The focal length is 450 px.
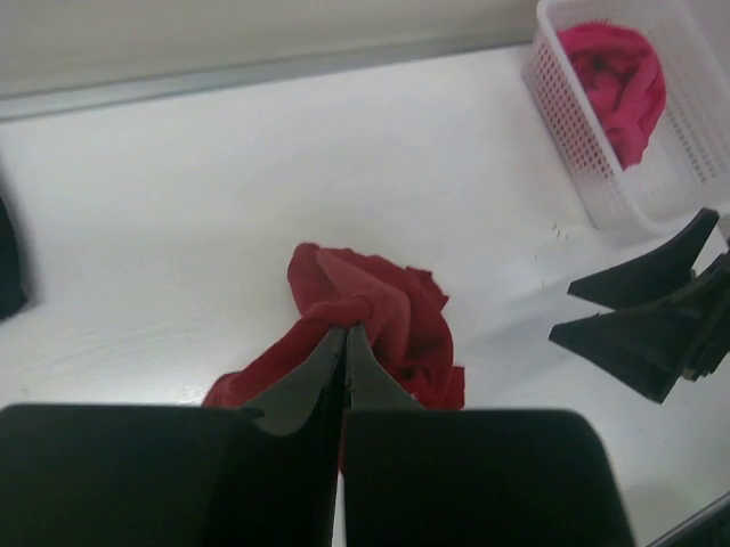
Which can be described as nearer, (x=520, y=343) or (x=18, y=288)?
(x=18, y=288)

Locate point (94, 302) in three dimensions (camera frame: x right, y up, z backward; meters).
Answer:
(-0.277, -0.025, -0.455)

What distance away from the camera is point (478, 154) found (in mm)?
619

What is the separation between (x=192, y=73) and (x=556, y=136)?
50.1cm

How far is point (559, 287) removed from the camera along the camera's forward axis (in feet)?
1.97

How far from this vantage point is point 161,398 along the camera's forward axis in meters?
0.45

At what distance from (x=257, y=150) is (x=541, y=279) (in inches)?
15.79

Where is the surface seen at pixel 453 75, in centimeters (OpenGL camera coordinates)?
(12.7, 29.1, -64.1)

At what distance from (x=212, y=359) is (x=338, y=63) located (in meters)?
0.41

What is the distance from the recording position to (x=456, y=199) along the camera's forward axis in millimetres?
593

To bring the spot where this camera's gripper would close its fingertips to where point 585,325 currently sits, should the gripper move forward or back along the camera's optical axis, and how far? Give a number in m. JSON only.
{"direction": "forward", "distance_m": 0.161}

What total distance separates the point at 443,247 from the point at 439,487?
0.55m

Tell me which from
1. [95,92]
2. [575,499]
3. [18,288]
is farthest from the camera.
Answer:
[95,92]

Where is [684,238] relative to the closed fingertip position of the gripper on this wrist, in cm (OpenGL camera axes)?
(25.6, 4.7, -19.6)

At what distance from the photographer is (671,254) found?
0.35 meters

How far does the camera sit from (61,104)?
49.3cm

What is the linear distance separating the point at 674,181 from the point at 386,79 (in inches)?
18.88

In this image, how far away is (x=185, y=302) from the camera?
47.8 centimetres

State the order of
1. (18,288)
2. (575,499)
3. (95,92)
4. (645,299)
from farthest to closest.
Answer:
1. (95,92)
2. (18,288)
3. (645,299)
4. (575,499)

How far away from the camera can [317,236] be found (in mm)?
532

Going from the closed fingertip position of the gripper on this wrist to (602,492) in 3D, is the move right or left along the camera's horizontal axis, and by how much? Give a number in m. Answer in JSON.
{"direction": "right", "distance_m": 0.022}

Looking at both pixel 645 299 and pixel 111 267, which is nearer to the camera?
pixel 645 299

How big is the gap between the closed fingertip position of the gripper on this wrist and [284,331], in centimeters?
35.9

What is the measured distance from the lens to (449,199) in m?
0.59

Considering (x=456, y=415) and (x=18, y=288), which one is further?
(x=18, y=288)

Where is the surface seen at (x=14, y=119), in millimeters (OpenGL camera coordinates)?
(-377, 171, -476)

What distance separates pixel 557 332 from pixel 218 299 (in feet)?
1.12
